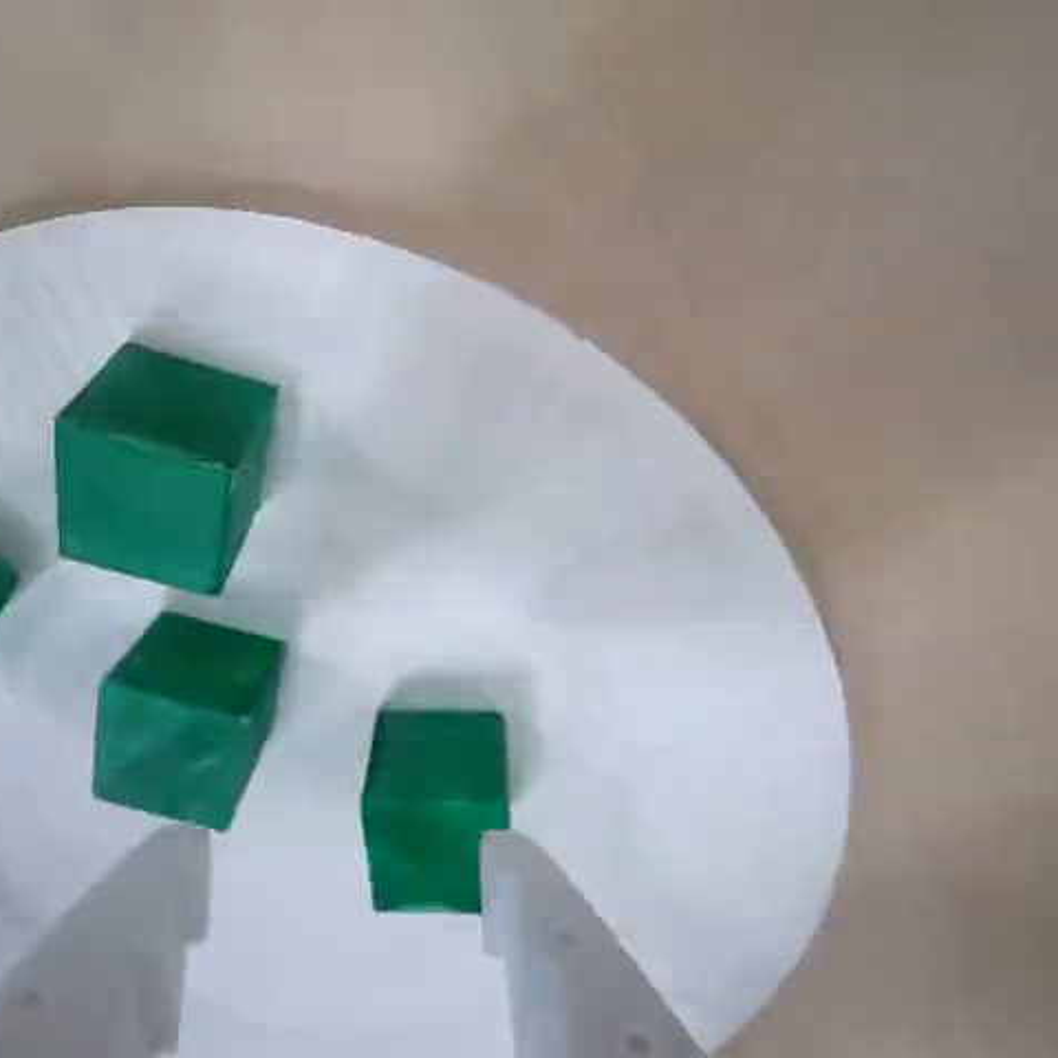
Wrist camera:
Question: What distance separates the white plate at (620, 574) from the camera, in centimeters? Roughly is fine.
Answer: Looks like 14 centimeters.

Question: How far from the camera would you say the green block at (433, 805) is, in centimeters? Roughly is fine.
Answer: It's 13 centimeters away.

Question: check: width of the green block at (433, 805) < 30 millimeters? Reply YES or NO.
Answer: YES.

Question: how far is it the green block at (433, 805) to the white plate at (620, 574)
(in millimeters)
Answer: I get 34 millimeters.

